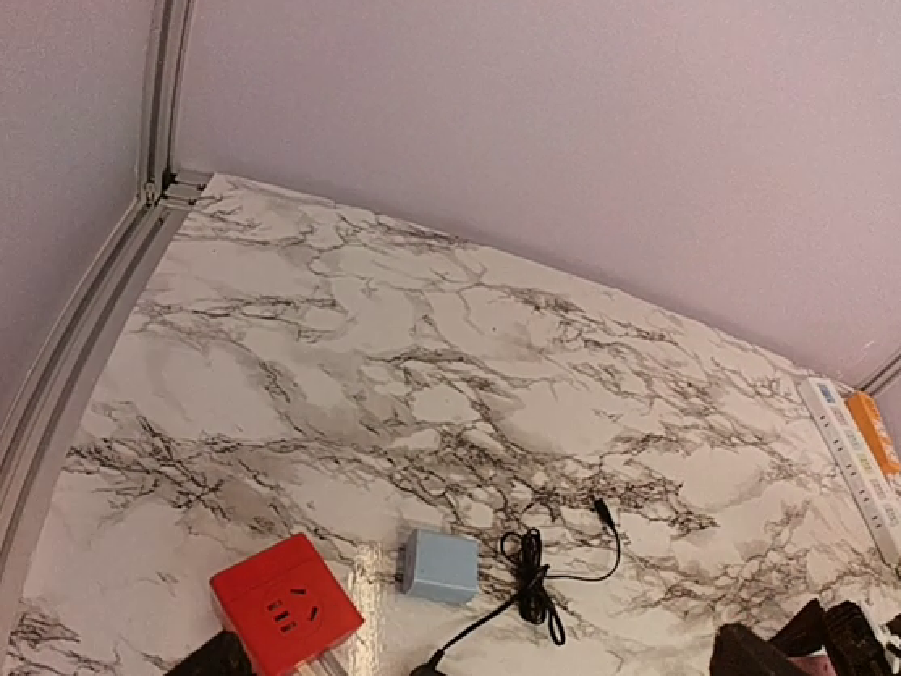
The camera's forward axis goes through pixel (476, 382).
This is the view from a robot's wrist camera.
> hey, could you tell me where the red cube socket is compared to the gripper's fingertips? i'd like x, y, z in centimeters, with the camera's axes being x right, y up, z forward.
[-9.8, -5.3, 15.3]
